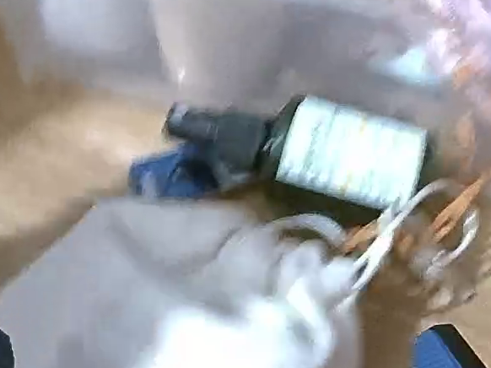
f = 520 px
Q1. How far should the jaws open to grab the dark bottle? I need it in cm. A rough figure will do.
A1. ~3 cm.

Q2. Please report the distance between the lens and the white drawstring pouch. I need it in cm. A rough figure will do.
A2. ~11 cm.

Q3. Let me know the depth of the dark bottle. I need it in cm. A rough figure will do.
A3. ~15 cm.

